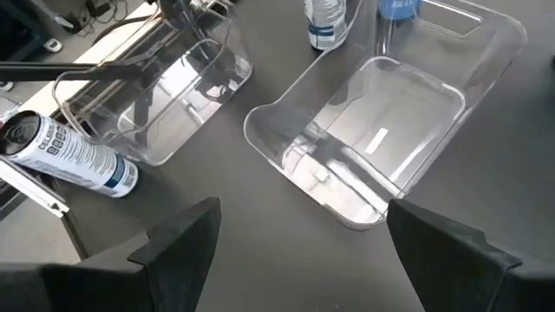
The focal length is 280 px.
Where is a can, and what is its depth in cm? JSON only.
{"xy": [43, 146], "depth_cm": 29.1}
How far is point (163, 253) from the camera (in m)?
0.06
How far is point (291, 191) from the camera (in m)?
0.36
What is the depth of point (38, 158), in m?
0.29
